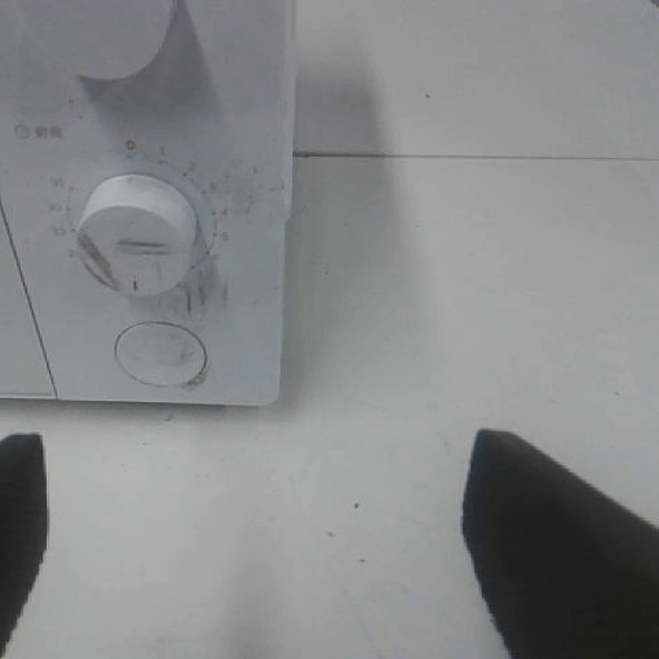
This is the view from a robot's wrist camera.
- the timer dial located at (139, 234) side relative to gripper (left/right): left
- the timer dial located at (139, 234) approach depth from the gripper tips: 10.8 cm
